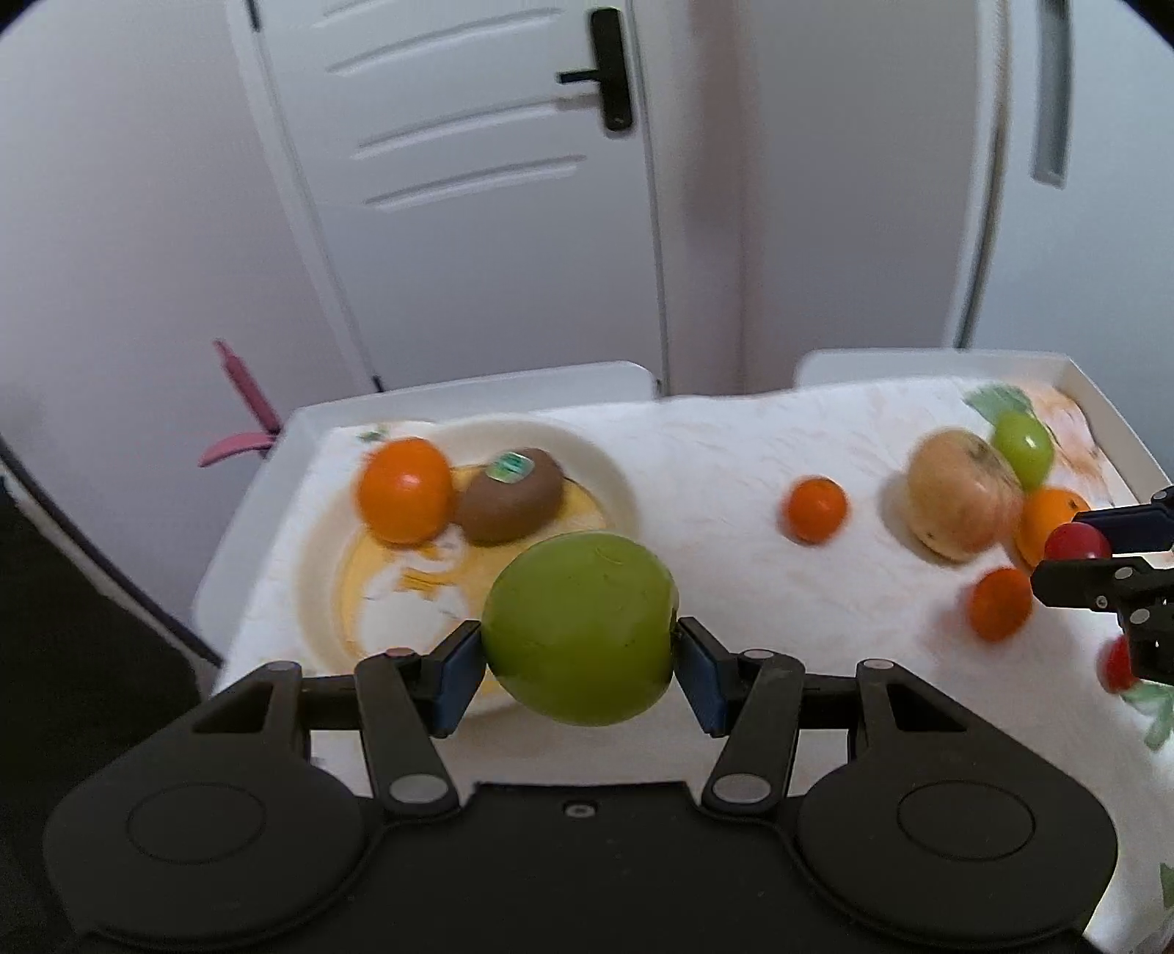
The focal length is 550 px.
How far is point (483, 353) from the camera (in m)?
1.320
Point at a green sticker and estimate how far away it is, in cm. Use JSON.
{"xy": [511, 468], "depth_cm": 29.2}
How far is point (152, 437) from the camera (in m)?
0.660
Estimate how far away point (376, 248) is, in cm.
109.6
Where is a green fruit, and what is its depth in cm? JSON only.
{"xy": [577, 621], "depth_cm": 12.4}
